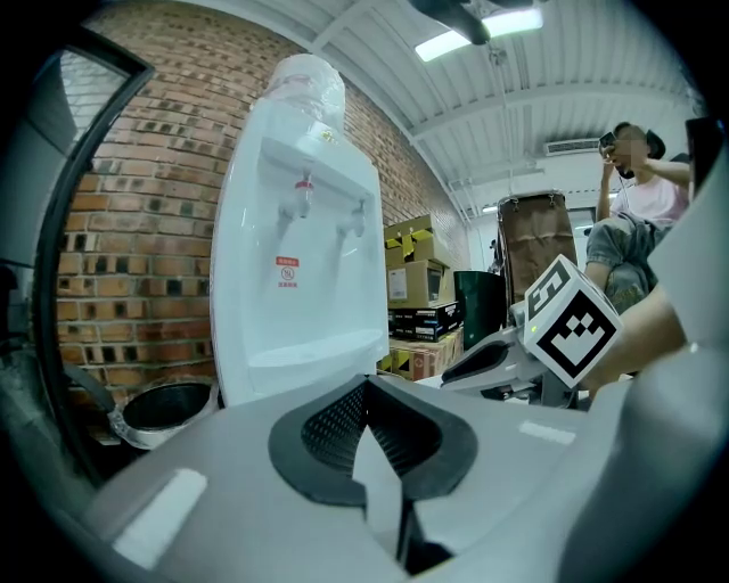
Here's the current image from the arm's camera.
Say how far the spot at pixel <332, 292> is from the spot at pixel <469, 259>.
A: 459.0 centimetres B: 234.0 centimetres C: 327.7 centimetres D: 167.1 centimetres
A
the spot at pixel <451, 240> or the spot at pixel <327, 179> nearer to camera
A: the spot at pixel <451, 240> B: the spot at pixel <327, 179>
B
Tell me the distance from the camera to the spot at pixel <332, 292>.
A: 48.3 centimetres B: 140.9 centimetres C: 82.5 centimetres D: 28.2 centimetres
D
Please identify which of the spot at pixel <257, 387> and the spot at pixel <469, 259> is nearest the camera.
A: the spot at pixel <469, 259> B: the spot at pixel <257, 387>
B
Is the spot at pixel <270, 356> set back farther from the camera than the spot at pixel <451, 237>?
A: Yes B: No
B
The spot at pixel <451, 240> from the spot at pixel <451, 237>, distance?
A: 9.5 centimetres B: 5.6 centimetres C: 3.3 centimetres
A
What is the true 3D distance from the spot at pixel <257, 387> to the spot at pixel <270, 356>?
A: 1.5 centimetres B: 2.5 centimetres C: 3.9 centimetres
C
